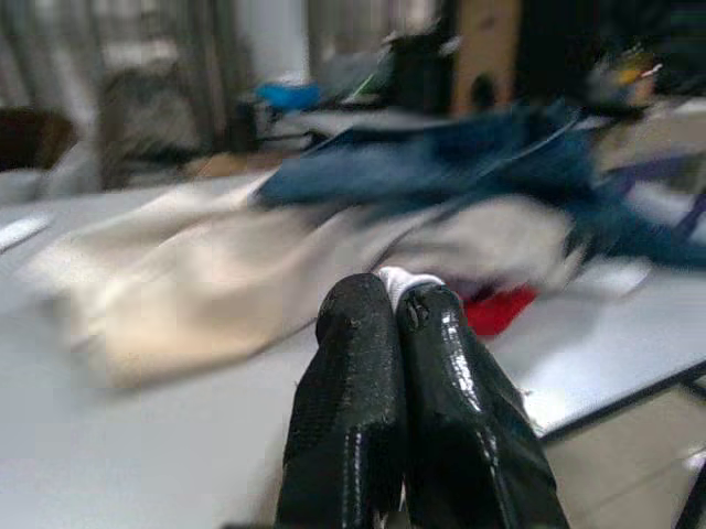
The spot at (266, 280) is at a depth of 36 cm.
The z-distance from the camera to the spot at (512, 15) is 95 cm.
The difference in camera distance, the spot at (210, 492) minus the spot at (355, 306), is 17 cm.
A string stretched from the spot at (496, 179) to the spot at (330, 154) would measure 15 cm.
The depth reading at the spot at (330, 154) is 41 cm.
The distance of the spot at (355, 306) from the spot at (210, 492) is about 22 cm.
